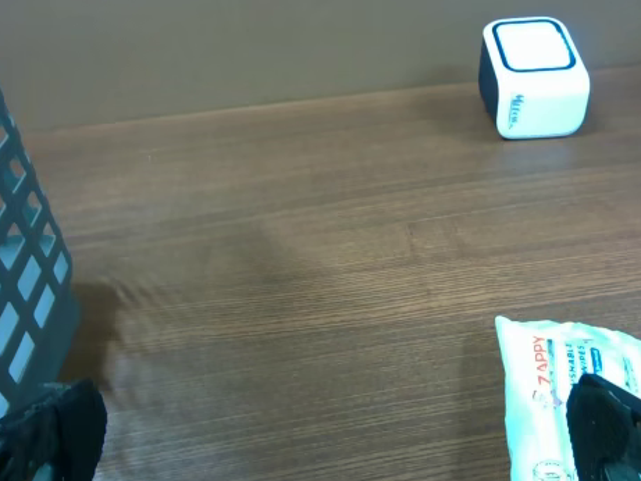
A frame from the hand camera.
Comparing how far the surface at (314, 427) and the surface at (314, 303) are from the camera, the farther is the surface at (314, 303).
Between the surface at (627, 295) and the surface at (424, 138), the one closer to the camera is the surface at (627, 295).
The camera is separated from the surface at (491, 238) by 13.7 inches.
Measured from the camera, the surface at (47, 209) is 11.0 inches away.
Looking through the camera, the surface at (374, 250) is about 13.8 inches away.
